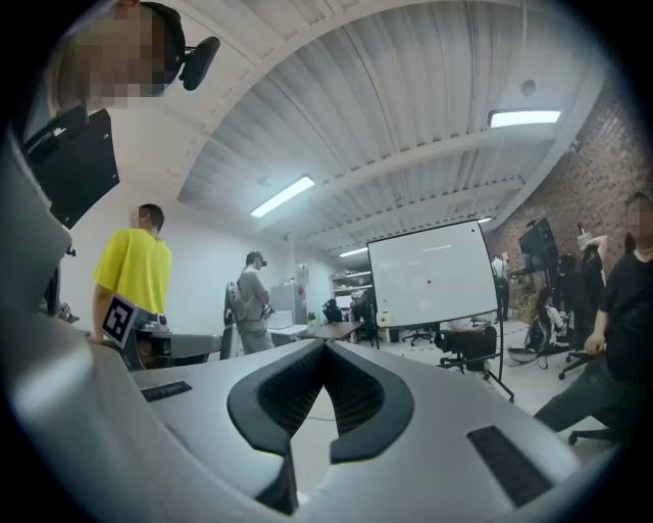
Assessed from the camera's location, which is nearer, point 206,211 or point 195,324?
point 195,324

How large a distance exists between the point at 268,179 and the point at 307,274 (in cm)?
267.8

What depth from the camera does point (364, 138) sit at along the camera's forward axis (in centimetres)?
168.6

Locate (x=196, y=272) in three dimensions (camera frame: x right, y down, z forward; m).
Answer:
(-2.090, 0.214, 2.096)

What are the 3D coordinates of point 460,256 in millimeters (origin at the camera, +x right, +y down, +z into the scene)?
(1347, -21, 1250)

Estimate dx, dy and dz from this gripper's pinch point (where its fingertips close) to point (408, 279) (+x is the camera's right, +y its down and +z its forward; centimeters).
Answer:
(85.3, 15.3, 134.4)

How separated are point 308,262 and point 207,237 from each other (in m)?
2.725

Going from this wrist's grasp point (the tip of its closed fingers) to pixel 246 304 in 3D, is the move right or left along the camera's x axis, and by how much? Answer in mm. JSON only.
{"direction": "left", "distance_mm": 784}

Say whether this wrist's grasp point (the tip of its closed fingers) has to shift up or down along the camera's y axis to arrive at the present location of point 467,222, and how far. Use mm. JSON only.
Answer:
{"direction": "up", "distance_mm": 438}

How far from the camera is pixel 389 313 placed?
4.647ft

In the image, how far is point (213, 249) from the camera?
96.36 inches

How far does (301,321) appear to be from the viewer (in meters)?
3.097

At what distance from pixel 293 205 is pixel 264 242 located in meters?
1.267

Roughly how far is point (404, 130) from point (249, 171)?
2.243 meters

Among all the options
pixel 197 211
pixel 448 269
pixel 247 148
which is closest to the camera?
pixel 448 269

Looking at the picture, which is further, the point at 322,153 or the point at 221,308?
the point at 221,308

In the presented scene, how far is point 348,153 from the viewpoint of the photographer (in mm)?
1935

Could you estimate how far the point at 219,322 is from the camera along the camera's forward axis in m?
2.228

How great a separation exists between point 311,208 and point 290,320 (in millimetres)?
2274

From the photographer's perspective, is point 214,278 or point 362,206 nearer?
point 214,278

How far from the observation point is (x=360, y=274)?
514.5 centimetres

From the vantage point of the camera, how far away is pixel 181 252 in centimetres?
193.1

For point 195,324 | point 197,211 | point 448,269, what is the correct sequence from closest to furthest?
point 448,269 < point 195,324 < point 197,211

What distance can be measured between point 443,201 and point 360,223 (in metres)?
2.049

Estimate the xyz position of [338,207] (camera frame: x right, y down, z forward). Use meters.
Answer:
(0.293, -1.127, 3.311)

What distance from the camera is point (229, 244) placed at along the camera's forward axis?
2.739m

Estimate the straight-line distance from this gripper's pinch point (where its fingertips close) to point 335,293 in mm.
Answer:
5348
